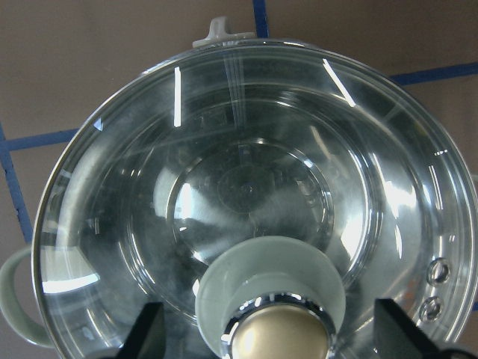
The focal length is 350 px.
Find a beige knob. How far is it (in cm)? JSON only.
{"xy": [278, 332], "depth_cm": 13.3}
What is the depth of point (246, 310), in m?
0.136
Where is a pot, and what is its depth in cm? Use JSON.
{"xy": [241, 140], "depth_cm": 26.0}
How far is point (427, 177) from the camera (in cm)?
19.0
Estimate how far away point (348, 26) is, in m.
0.289
